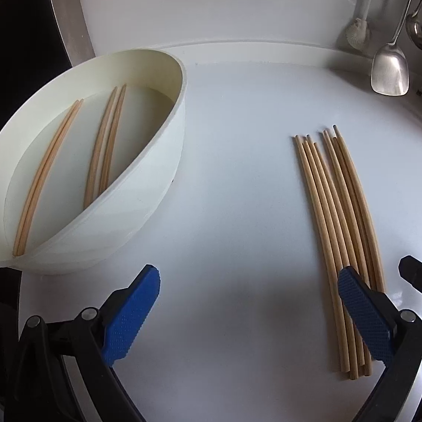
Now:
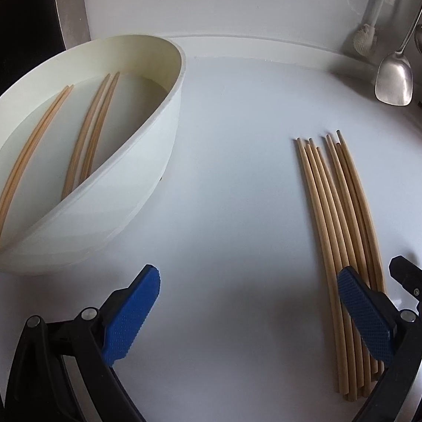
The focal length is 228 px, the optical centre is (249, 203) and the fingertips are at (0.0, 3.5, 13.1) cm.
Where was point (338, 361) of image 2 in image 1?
[338, 345]
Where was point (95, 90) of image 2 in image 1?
[104, 103]
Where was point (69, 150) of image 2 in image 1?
[86, 161]
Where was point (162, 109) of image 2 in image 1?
[169, 122]
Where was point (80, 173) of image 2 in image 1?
[99, 183]
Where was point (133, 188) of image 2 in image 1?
[148, 191]
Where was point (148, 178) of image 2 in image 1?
[162, 182]
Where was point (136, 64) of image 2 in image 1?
[141, 77]
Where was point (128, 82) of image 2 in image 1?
[135, 94]
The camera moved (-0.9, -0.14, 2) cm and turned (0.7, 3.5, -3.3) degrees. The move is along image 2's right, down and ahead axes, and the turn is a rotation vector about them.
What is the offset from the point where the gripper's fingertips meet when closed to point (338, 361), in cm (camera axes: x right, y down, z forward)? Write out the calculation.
Match in image 1: (338, 345)
Lens distortion: too large to triangulate
Depth ≈ 12.5 cm
Right of the camera ≈ 6.4 cm
Down from the camera ≈ 11.3 cm
Offset = (right, down, depth) − fingertips = (6.4, 11.3, 12.5) − (0.0, 3.5, 13.1) = (6.4, 7.8, -0.6) cm
Between the fingers? no
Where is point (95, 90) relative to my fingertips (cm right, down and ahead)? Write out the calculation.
Match in image 1: (104, 103)
Lens distortion: too large to triangulate
Depth ≈ 20.6 cm
Right of the camera ≈ -18.8 cm
Down from the camera ≈ -13.9 cm
Offset = (right, down, depth) − fingertips = (-18.8, -13.9, 20.6) − (0.0, 3.5, 13.1) = (-18.8, -17.4, 7.5) cm
Between the fingers? no
